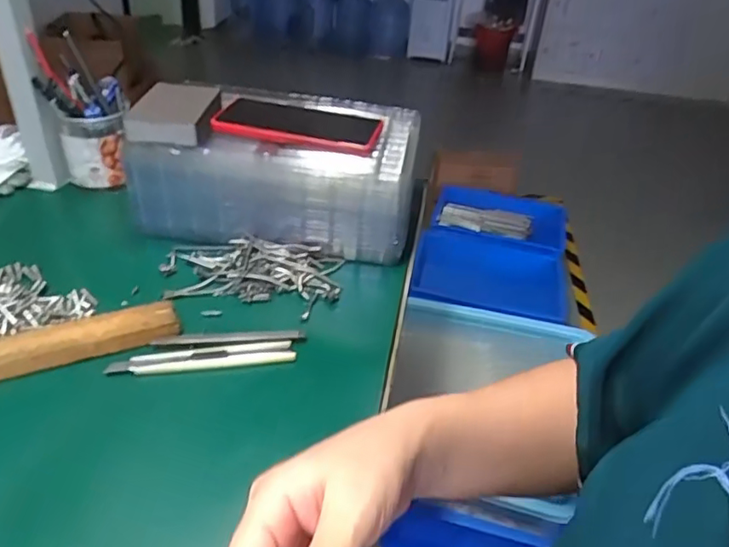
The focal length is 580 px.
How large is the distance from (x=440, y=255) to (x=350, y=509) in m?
1.298

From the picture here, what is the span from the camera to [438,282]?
58.57 inches

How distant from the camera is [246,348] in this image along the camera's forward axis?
1.522ft

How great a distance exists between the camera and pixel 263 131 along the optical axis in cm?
55.4

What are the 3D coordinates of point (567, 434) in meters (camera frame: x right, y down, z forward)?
(0.123, 0.098, 0.355)

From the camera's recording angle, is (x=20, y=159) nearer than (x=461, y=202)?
Yes

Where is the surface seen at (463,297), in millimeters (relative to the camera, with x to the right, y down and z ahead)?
(252, 62, 1485)

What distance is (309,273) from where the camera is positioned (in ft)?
1.804

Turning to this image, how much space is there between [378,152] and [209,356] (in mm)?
253

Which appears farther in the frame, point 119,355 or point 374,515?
point 119,355

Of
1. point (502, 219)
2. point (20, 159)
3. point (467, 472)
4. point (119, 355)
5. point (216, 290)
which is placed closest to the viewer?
point (467, 472)

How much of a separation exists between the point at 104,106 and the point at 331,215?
308mm

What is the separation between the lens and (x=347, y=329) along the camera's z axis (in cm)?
53.1

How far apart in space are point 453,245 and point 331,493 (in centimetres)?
134.1

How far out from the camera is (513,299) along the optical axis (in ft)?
5.148

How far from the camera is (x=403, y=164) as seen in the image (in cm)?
56.9

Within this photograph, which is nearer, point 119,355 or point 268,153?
point 119,355

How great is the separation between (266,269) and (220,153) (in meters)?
0.114

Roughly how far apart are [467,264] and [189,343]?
114.4cm

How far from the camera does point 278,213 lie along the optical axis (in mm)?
559

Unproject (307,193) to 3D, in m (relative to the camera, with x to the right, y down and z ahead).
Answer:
(-0.054, -0.075, 0.546)

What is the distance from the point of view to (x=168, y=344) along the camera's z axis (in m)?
0.462

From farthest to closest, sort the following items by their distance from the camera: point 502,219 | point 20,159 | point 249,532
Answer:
point 502,219 → point 20,159 → point 249,532
